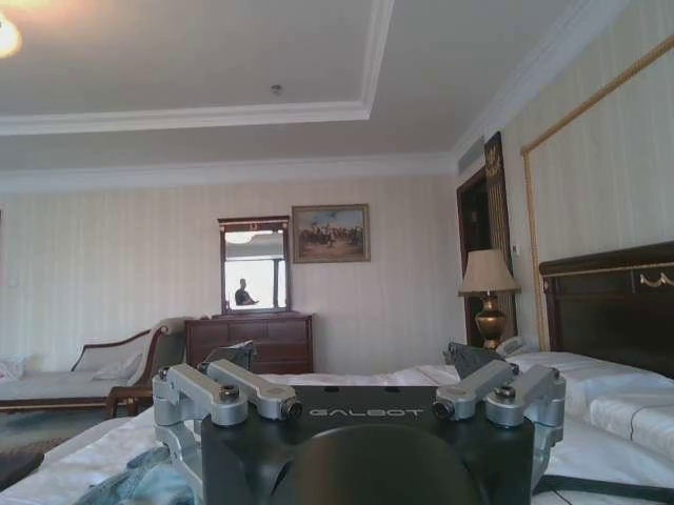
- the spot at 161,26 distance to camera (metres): 2.3
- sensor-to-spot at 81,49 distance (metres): 2.5
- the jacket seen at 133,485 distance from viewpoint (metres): 0.8
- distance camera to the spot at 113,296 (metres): 4.2
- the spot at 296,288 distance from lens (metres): 4.2
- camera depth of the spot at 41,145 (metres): 3.6
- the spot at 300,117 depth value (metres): 3.4
